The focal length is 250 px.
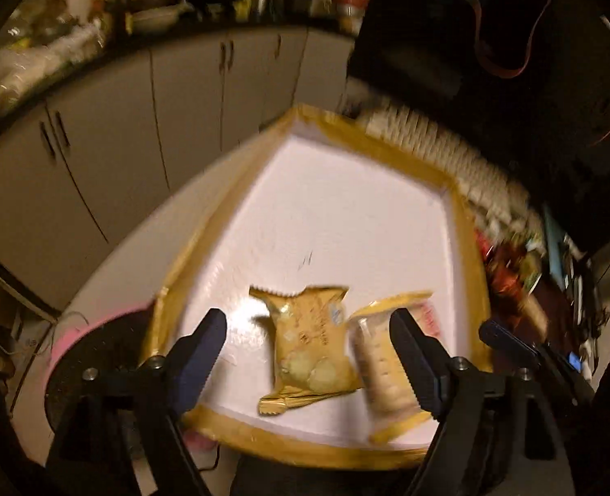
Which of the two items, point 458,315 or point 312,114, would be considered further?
point 312,114

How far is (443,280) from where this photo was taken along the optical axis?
0.222m

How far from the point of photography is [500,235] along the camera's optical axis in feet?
0.993

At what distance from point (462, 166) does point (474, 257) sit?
20.2cm

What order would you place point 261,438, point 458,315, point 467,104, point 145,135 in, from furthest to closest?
point 145,135, point 467,104, point 458,315, point 261,438

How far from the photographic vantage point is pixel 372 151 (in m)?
0.288

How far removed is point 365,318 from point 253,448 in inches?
4.25

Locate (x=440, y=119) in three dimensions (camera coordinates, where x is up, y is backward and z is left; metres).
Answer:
(0.227, -0.353, -0.239)

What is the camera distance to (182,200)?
1.075m

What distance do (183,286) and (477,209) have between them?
14.91 inches

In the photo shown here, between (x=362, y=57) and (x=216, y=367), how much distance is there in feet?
1.527

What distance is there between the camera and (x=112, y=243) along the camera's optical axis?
31.59 inches

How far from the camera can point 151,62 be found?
20.46 inches

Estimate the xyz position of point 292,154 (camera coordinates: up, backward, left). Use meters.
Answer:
(0.105, -0.270, 0.014)

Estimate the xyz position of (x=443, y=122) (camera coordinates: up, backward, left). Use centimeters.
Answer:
(22.2, -35.7, -24.6)

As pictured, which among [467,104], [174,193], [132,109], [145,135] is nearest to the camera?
[467,104]

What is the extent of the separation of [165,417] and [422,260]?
0.240 m

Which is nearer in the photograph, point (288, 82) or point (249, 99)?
point (249, 99)

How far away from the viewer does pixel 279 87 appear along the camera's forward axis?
4.259ft

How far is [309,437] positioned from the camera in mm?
121

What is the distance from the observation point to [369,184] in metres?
0.274

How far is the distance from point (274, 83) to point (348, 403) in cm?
152.2

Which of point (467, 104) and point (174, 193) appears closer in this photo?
point (467, 104)
